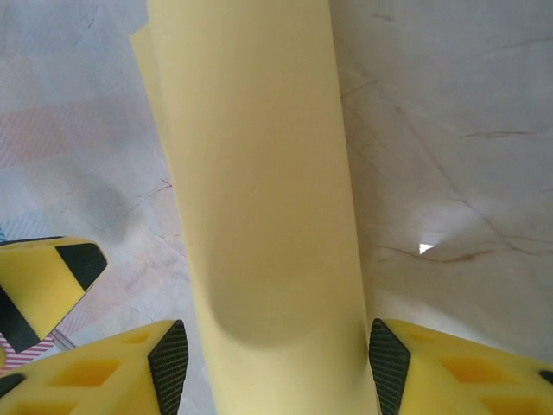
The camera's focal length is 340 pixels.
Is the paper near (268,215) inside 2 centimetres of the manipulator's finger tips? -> No.
